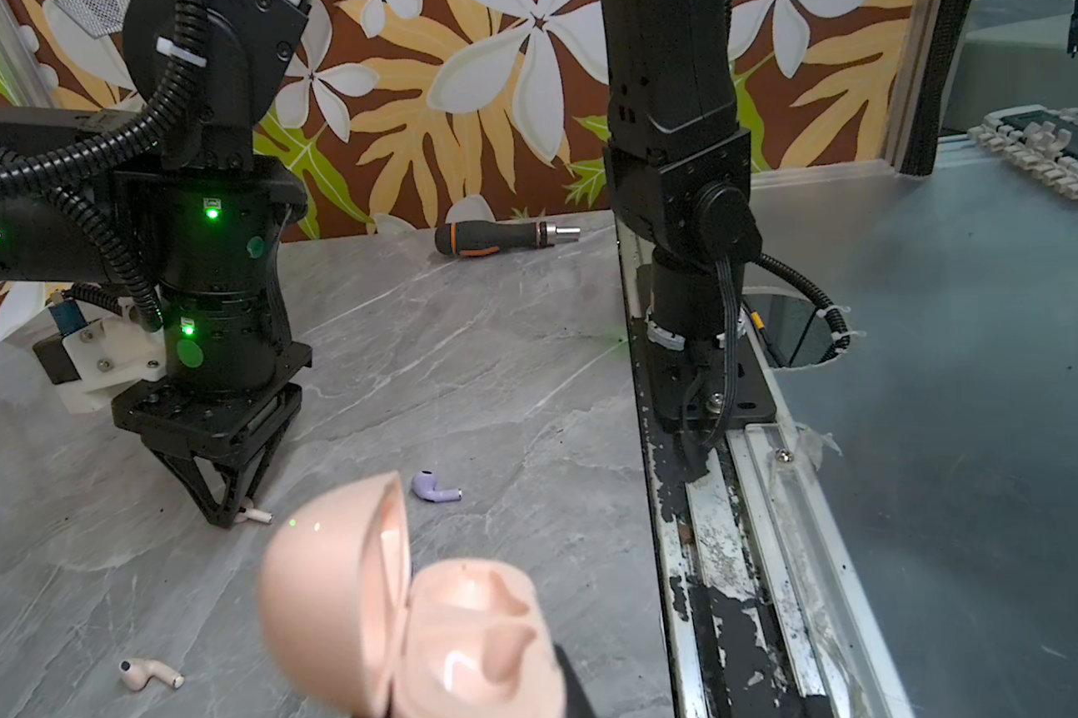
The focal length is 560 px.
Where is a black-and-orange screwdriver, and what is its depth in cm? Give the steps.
Location: (463, 236)
Opposite edges: (435, 238), (577, 238)
Size in pixels = 577 - 435 = 142 px
True size ≈ 15.2 cm
Distance = focal length · true size / size in pixels = 560 · 15.2 / 142 = 59.9 cm
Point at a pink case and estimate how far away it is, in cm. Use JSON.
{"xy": [335, 646], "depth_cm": 6.5}
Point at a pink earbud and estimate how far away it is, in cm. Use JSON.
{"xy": [135, 667], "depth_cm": 29.0}
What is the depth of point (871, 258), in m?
0.475
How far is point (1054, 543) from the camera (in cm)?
26.5
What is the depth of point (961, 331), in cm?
38.7
